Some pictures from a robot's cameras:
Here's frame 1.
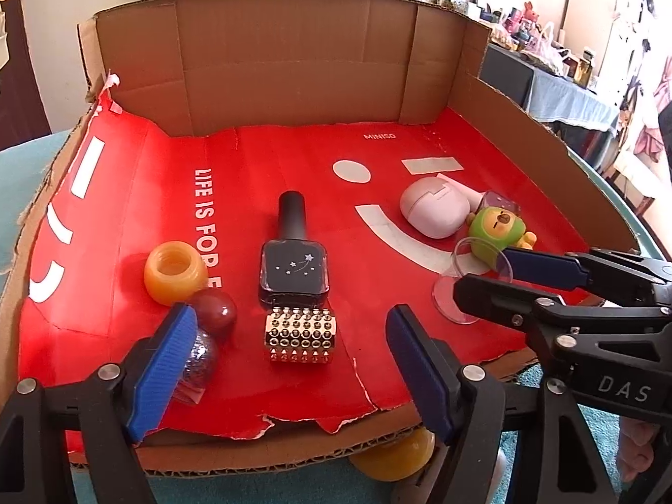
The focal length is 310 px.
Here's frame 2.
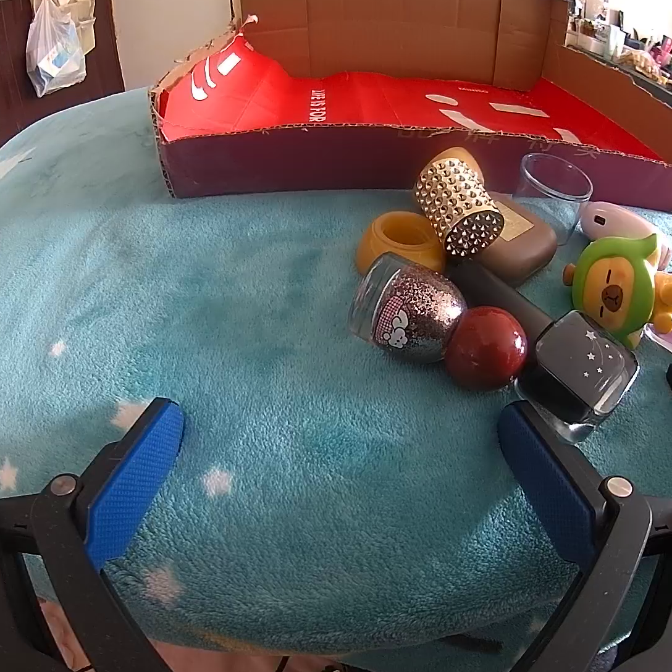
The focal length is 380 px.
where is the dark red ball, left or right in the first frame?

Left.

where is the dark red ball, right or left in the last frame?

Right.

